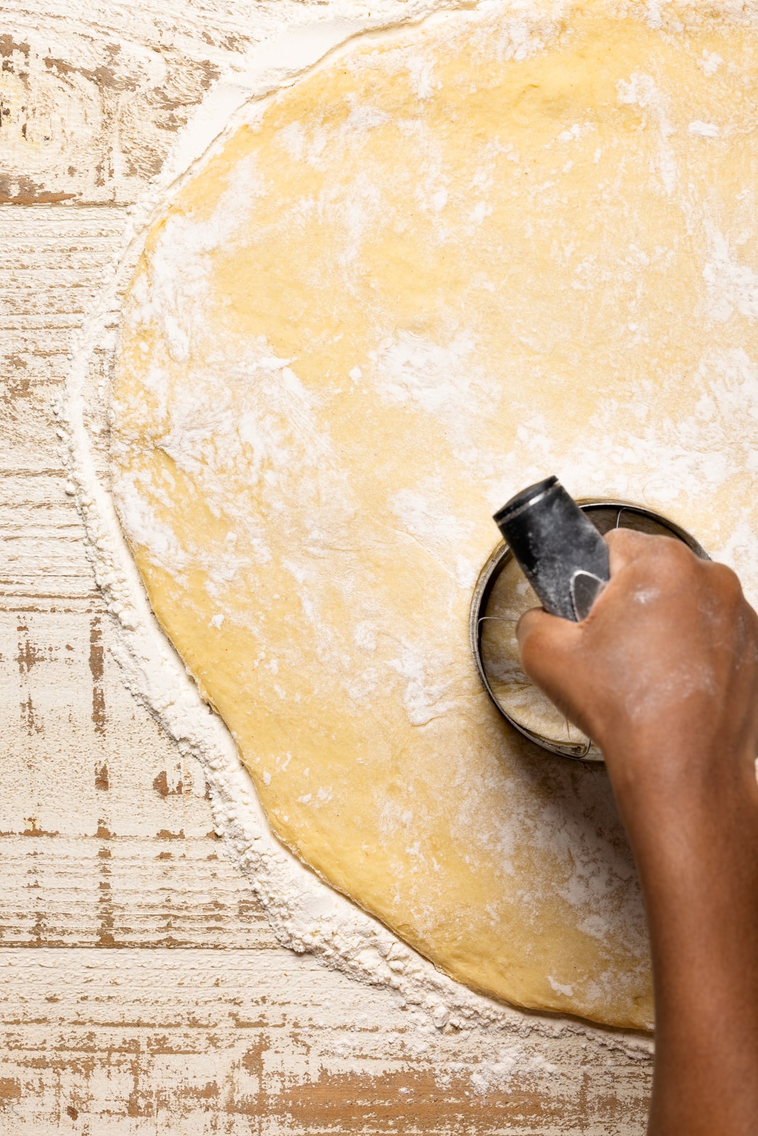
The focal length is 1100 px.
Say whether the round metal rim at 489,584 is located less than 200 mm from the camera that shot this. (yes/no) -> no
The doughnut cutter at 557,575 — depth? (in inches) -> about 16.1 in
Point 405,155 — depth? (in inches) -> about 19.2 in
